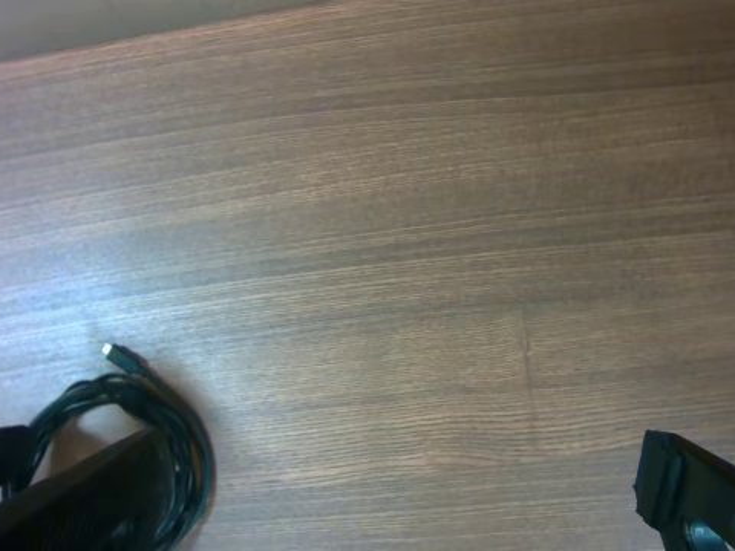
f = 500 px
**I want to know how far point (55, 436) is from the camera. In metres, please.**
0.384 metres

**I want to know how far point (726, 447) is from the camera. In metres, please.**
0.305 metres

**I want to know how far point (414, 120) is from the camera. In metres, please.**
0.390 metres

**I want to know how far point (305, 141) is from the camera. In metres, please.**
0.401 metres

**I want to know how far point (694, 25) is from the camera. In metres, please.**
0.369 metres

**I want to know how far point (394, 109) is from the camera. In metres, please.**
0.395 metres

